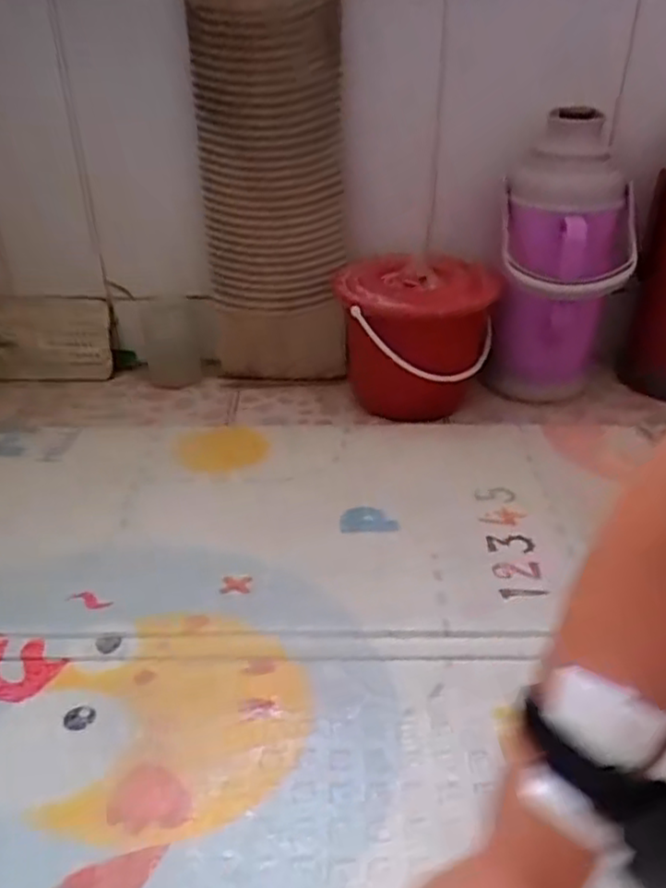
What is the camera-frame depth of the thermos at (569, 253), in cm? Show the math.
Edges: (583, 106), (550, 402)
Actual size across the line of sight ≈ 38.8 cm
Size in pixels = √((583 − 550)² + (402 − 106)²) = 298 px
Focal length ≈ 680 px
Distance = focal length × actual size ÷ size in pixels = 680 × 38.8 ÷ 298 = 88.5 cm
